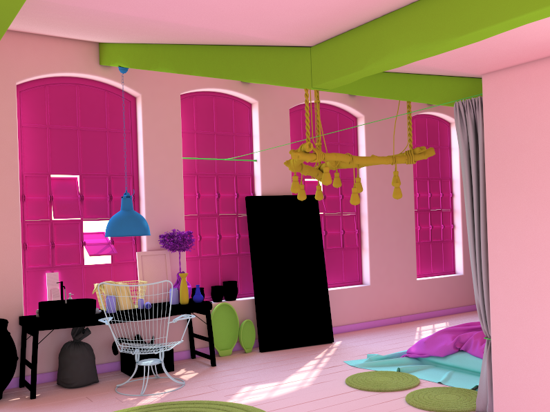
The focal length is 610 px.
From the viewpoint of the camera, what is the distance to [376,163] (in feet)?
20.6

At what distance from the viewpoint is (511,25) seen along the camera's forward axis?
9.29 ft

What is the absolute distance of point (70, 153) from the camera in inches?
307

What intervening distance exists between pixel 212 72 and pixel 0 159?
3308 mm

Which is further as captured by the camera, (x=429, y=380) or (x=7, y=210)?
(x=7, y=210)

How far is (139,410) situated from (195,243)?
3164 millimetres

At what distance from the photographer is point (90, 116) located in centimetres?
796

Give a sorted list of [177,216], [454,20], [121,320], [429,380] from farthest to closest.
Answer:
[177,216] → [121,320] → [429,380] → [454,20]

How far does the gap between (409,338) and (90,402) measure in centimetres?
472

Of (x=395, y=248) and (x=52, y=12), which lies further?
(x=395, y=248)

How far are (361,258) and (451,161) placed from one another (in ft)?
9.46

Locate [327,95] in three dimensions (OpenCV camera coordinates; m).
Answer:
(0.83, -1.75, 9.75)

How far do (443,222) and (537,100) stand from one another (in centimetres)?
710

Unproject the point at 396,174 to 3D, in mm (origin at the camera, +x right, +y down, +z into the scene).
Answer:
(1259, -329, 6316)

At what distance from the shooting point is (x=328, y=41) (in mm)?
3876

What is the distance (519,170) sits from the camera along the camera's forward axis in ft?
15.2

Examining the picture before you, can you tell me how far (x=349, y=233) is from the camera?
10163 millimetres

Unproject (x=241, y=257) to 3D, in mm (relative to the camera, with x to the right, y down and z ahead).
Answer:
(-491, 765, 9048)

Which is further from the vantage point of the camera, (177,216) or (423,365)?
(177,216)

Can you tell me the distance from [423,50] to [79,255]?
228 inches

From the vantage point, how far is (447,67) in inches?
183

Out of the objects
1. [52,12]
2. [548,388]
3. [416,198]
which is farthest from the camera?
[416,198]

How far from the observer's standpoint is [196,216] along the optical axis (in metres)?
8.68
